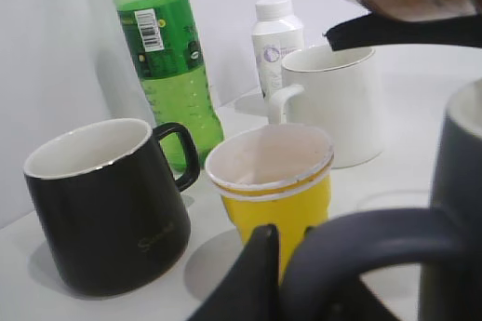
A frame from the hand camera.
Prompt: Give the depth of the yellow cup relative to the camera. I need it in inches. Round it.
Response: 9 inches

Prompt: Please give distance of the black mug located at (101, 202) from the white pill bottle located at (276, 41). I need it in inches. Round it.
Response: 11 inches

Prompt: So which is further, the green bottle located at (163, 41) or the white pill bottle located at (276, 41)?
Response: the white pill bottle

Prompt: What's the depth of the black mug located at (101, 202) in this frame in inches? Round it.
Response: 11 inches

Prompt: With the gripper opened to 10 inches, will the black mug located at (101, 202) fit between the fingers? Yes or no?
Response: yes

